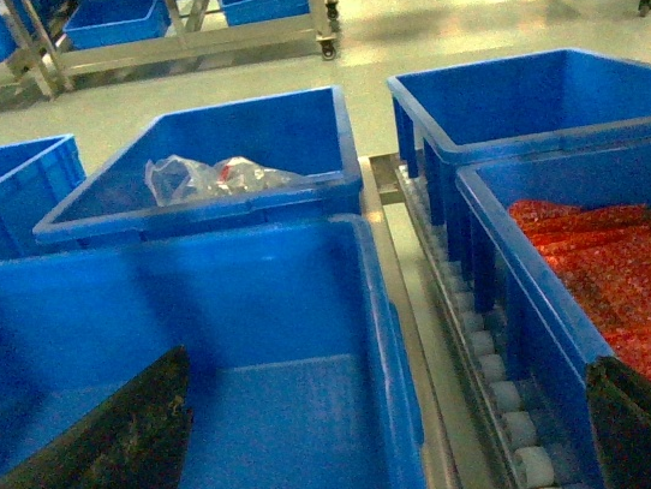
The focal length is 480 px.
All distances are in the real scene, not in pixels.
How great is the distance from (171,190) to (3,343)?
0.998ft

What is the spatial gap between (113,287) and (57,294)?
56mm

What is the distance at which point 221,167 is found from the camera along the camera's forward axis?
2.667ft

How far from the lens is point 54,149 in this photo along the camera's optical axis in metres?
0.889

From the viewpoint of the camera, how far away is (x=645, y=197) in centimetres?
51.7

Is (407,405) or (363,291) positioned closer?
(407,405)

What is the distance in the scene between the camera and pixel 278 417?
0.436 metres

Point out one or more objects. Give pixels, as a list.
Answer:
- box [261,351]

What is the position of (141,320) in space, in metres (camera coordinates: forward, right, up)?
(0.462, -0.175, -0.072)

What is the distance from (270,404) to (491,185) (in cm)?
31.0

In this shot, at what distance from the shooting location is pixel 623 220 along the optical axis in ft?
1.497

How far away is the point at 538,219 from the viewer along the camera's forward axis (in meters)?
0.465

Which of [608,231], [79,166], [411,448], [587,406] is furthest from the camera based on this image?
[79,166]

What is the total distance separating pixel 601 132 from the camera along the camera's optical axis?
0.488m

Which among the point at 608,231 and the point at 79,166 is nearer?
the point at 608,231

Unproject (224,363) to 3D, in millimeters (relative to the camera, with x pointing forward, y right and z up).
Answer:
(492, -103, -121)

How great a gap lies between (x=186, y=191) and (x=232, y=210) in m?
0.223

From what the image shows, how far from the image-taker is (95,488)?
6.6cm
